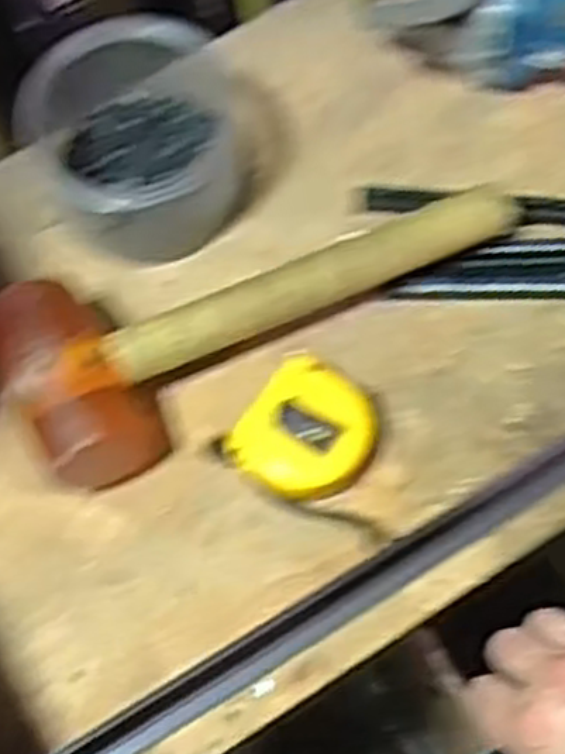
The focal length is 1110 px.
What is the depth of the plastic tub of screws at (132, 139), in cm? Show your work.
Edges: (74, 32), (207, 244)
True size ≈ 14.1 cm
Apparent size = sqrt((207 - 74)^2 + (244 - 32)^2) = 250 px
Depth = focal length * true size / apparent size = 1110 * 14.1 / 250 = 62.6 cm
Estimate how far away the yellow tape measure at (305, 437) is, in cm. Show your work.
Edges: (352, 379), (259, 487)
True size ≈ 7.6 cm
Apparent size = sqrt((352 - 259)^2 + (487 - 379)^2) = 143 px
Depth = focal length * true size / apparent size = 1110 * 7.6 / 143 = 59.0 cm
